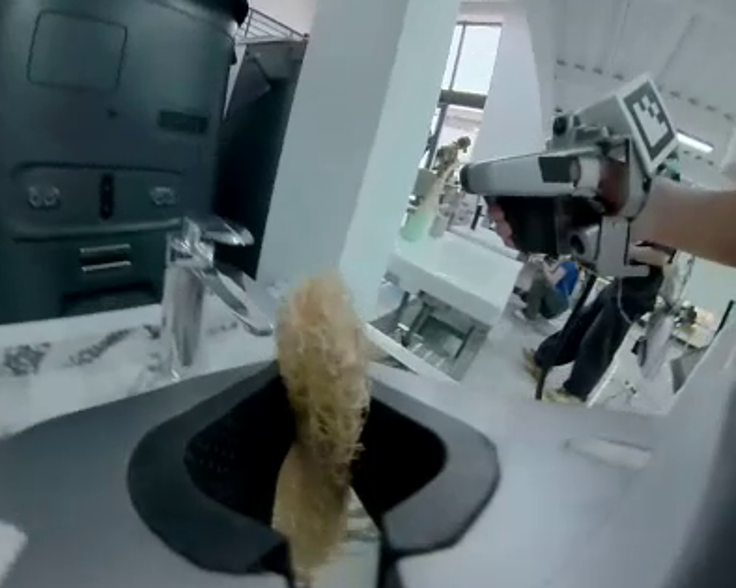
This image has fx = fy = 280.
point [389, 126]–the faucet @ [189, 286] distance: 16.4 inches.
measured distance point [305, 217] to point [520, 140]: 212.2 inches.
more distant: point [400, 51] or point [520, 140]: Point [520, 140].
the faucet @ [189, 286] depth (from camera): 8.1 inches.
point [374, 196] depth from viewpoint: 19.9 inches.
